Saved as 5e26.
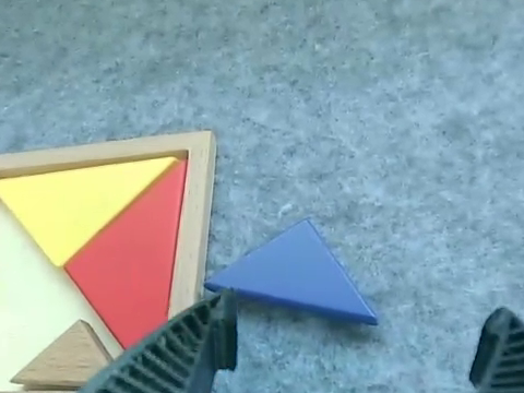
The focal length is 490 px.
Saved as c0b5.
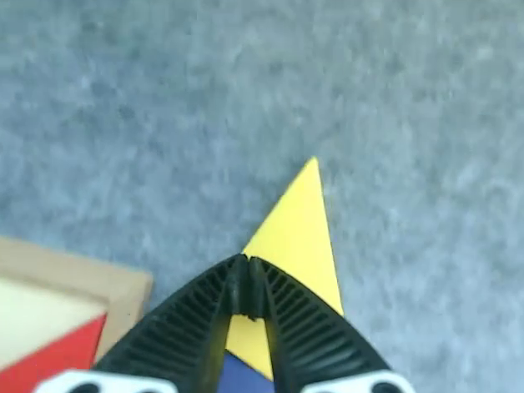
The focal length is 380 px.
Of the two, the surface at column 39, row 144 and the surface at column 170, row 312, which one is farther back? the surface at column 39, row 144
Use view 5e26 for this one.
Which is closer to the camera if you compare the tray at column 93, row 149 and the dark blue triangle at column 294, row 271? the dark blue triangle
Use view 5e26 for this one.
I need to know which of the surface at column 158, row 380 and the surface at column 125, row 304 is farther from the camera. the surface at column 125, row 304
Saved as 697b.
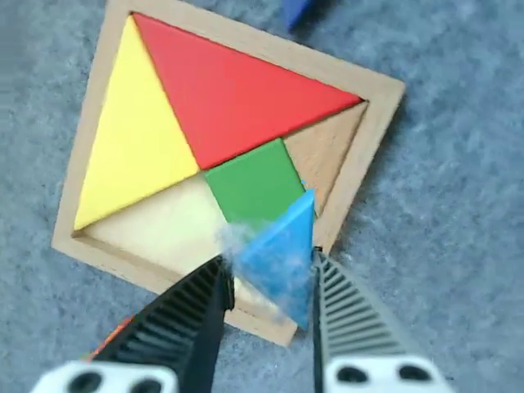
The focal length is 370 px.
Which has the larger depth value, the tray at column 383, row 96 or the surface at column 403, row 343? the tray at column 383, row 96
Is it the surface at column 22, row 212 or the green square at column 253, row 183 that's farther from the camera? the surface at column 22, row 212
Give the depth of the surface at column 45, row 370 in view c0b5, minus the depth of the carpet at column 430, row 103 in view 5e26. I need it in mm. -90 mm
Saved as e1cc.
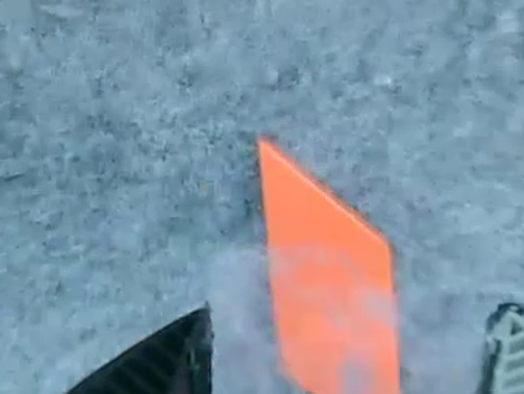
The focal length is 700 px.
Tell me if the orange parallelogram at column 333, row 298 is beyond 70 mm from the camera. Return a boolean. true
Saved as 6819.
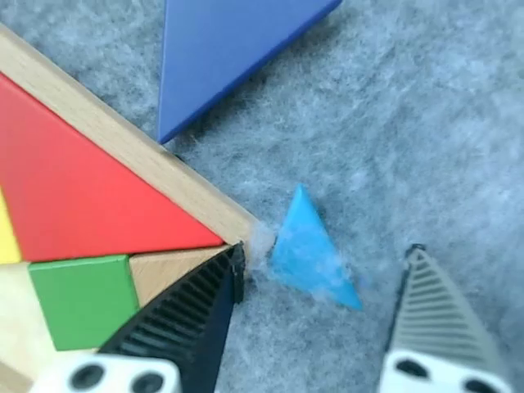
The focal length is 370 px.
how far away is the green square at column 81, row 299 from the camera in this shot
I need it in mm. 127 mm
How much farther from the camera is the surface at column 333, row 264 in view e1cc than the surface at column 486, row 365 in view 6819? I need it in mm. 74 mm
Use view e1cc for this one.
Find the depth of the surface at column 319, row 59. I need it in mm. 144 mm
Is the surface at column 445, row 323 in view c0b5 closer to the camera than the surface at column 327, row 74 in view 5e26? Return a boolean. true
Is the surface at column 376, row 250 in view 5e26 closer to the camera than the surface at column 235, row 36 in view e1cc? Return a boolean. false
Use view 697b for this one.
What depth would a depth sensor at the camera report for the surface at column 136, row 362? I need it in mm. 79 mm
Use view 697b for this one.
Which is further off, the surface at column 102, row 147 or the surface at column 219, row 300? the surface at column 102, row 147
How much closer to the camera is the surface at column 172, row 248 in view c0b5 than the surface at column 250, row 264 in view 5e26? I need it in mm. 55 mm
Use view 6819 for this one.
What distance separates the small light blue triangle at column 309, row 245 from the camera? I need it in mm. 118 mm
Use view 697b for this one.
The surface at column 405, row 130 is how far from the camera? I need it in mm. 146 mm
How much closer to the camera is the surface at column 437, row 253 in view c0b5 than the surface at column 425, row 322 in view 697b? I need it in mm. 30 mm
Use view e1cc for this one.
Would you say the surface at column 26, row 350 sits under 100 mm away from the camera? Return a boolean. false
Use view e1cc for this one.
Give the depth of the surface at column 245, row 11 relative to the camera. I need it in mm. 144 mm
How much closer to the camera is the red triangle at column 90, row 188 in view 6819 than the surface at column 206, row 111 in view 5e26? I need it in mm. 123 mm
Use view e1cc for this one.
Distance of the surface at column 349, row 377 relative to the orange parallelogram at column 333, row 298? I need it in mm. 19 mm
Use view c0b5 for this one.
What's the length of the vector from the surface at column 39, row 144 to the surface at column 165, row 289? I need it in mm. 65 mm
